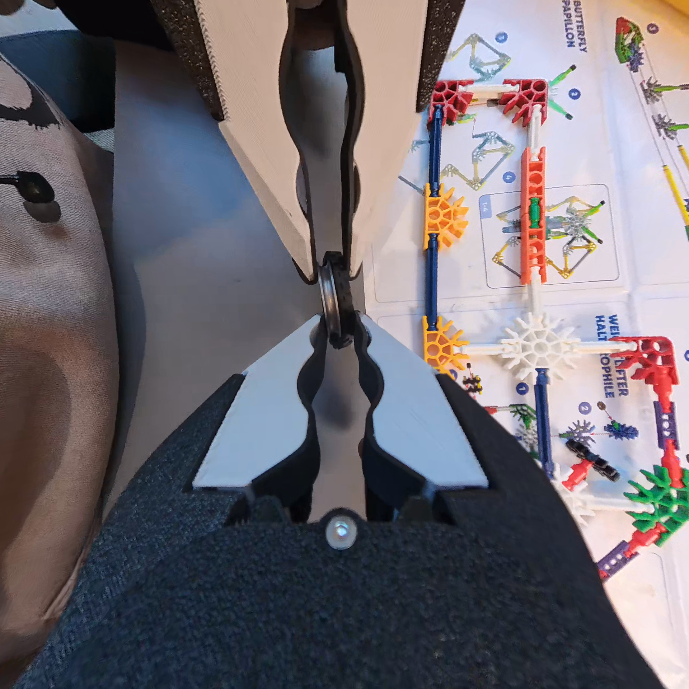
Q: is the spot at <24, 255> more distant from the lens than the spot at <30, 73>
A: no
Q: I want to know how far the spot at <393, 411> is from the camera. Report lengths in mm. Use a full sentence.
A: The estimated depth of the spot at <393, 411> from the camera is 81mm.
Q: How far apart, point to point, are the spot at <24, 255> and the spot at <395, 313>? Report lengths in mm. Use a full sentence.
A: The vector from the spot at <24, 255> to the spot at <395, 313> has a length of 176mm.
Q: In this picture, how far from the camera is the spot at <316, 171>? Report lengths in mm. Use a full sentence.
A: The distance from the camera to the spot at <316, 171> is 173mm.
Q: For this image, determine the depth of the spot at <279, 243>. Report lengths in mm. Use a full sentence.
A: The depth of the spot at <279, 243> is 171mm.
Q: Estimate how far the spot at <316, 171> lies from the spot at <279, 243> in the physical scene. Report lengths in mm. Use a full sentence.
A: The actual distance between the spot at <279, 243> and the spot at <316, 171> is close to 49mm.
